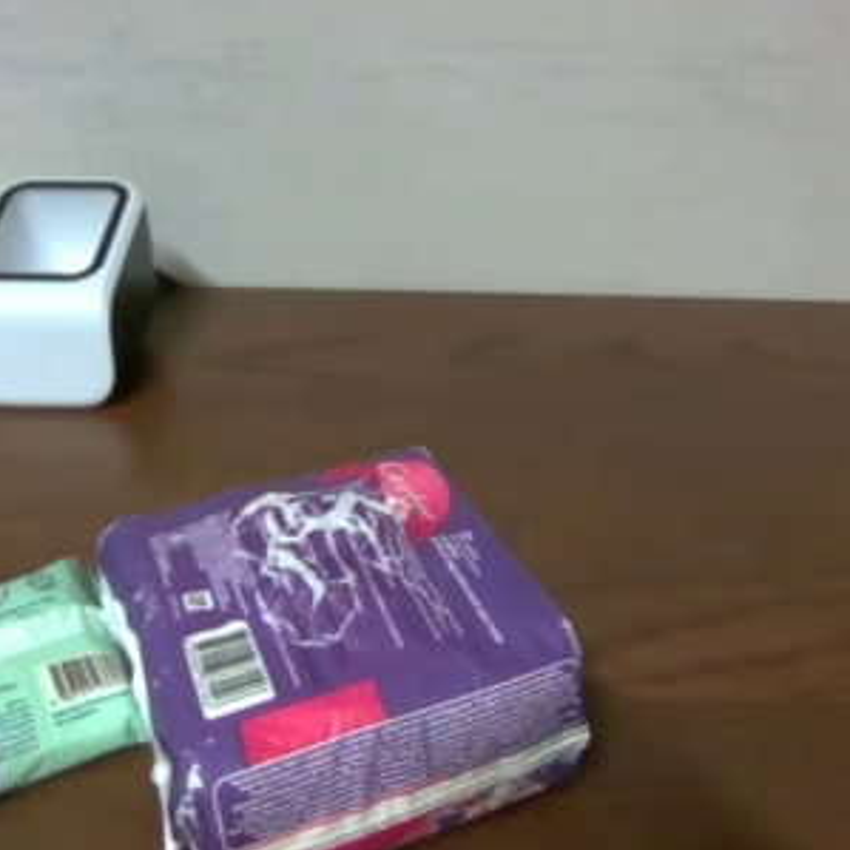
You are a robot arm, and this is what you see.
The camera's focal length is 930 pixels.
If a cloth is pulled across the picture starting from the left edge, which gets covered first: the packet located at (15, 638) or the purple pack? the packet
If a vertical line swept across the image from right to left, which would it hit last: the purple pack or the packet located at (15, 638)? the packet
